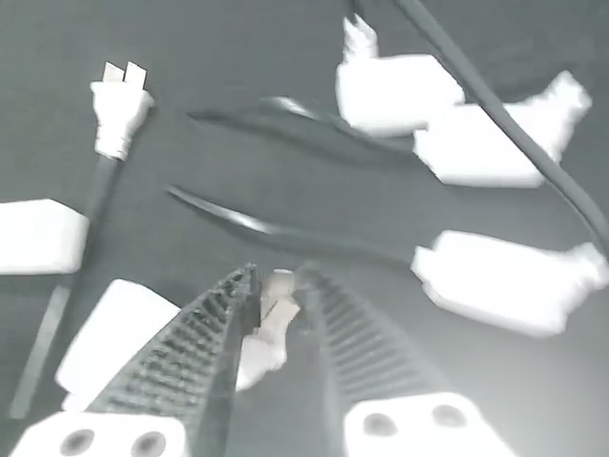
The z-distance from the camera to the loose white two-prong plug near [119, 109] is twenty-three centimetres.
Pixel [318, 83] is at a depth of twenty-three centimetres.
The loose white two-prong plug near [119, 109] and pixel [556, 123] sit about twenty centimetres from each other.
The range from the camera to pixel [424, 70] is twenty centimetres.
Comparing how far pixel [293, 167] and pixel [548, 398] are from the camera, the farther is pixel [293, 167].
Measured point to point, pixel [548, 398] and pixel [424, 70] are fifteen centimetres apart.
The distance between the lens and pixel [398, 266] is twenty centimetres.
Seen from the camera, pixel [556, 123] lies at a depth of seventeen centimetres.
